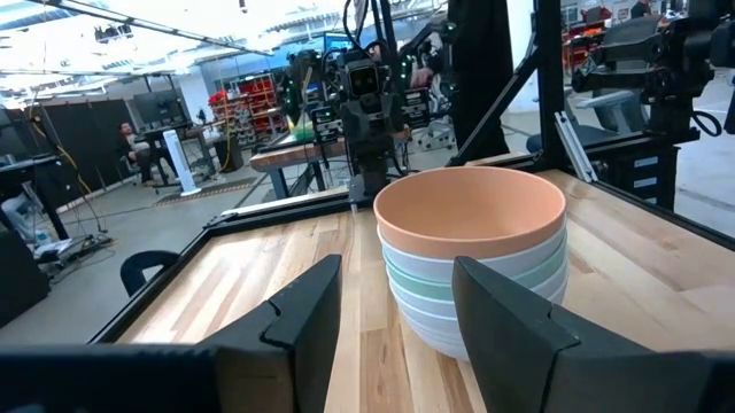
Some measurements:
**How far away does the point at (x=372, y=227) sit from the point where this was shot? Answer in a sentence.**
From where the picture was taken, the point at (x=372, y=227) is about 66.0 centimeters away.

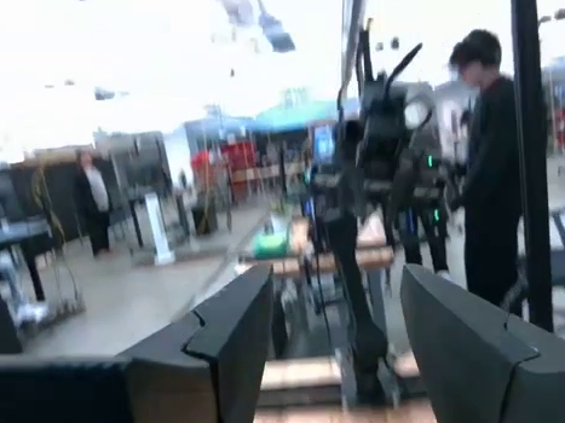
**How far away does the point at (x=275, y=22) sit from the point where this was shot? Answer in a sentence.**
From where the picture was taken, the point at (x=275, y=22) is about 474.1 centimeters away.

